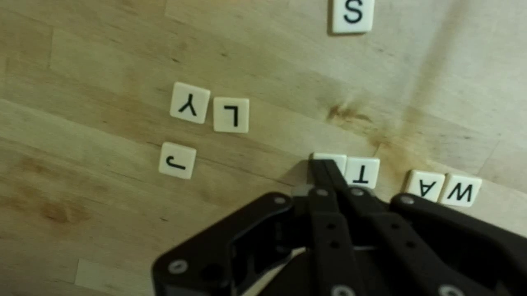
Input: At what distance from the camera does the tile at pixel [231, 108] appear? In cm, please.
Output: 16.0 cm
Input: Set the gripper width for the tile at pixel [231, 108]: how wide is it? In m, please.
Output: 0.019 m
